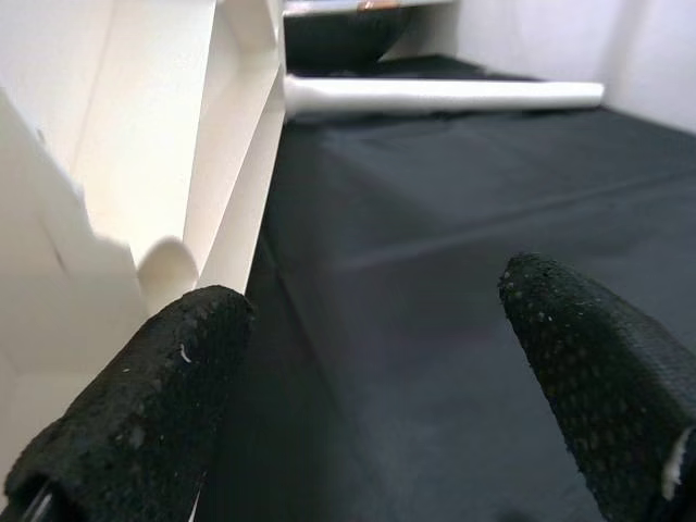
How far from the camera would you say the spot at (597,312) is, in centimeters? I'd estimate 7.3 centimetres.
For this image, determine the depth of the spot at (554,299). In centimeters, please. About 8.2 centimetres from the camera.
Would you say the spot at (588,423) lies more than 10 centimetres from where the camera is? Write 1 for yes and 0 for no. 0
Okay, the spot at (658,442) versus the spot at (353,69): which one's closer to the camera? The spot at (658,442), it seems.
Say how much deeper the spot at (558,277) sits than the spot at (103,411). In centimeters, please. The gap is 2.9 centimetres.
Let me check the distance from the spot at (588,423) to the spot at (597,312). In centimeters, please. Best guess: 1.8 centimetres.
